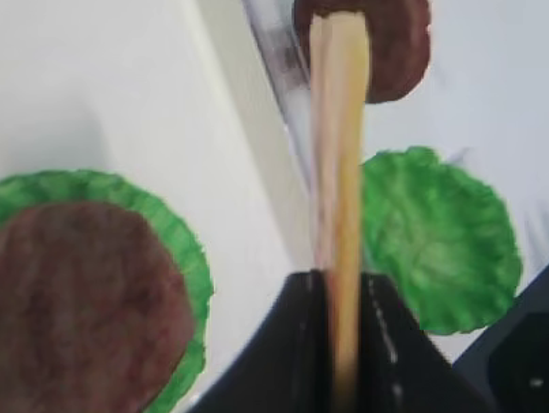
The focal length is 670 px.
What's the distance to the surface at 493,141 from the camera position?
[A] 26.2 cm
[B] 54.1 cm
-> [B]
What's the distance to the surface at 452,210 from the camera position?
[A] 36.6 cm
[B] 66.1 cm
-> [A]
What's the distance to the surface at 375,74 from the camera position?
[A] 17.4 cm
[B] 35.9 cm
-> [B]
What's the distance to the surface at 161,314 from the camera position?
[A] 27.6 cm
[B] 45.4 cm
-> [A]
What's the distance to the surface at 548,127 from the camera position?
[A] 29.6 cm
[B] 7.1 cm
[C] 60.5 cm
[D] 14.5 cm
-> [C]
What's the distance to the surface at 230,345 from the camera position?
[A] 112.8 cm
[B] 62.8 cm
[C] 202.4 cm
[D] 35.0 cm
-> [D]
